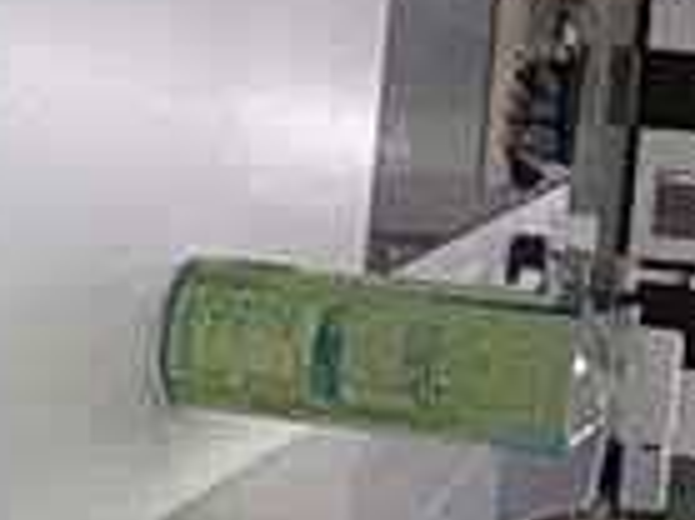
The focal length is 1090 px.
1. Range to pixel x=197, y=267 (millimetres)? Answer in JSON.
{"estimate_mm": 415}
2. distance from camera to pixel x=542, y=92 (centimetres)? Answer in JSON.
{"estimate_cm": 503.5}
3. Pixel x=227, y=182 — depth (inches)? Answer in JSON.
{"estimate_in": 17.8}
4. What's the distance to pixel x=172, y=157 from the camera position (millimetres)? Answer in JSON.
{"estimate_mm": 408}
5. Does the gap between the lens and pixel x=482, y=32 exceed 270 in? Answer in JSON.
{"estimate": false}
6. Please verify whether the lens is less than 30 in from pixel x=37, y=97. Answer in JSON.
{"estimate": true}
